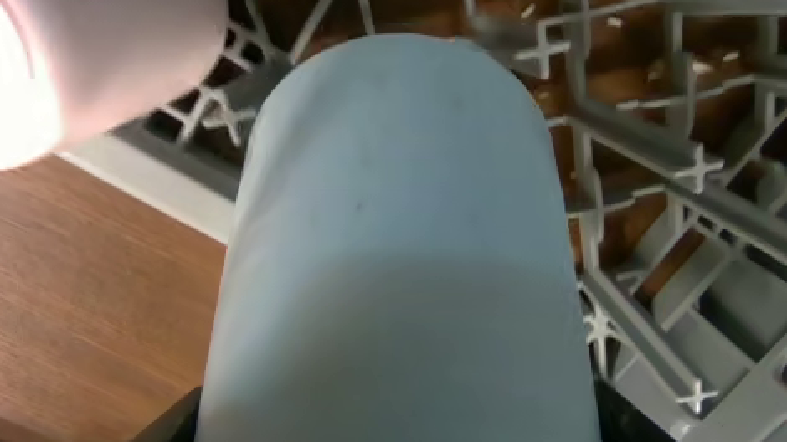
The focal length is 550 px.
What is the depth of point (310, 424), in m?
0.07
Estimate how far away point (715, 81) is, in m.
0.21
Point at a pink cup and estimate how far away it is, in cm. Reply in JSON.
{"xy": [17, 34], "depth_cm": 10.4}
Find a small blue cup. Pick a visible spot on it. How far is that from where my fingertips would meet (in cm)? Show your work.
Where the fingertips would meet: at (397, 413), depth ~ 9.5 cm
Small blue cup: at (394, 253), depth ~ 7.8 cm
Forward = object depth - fingertip depth = 7.8 - 9.5 = -1.7 cm
Right of the fingertips ~ 0.0 cm
Down from the fingertips ~ -2.9 cm
Total distance = sqrt(forward**2 + right**2 + down**2) = sqrt((-1.7)**2 + 0.0**2 + (-2.9)**2) = 3.4 cm
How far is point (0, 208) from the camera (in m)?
0.23
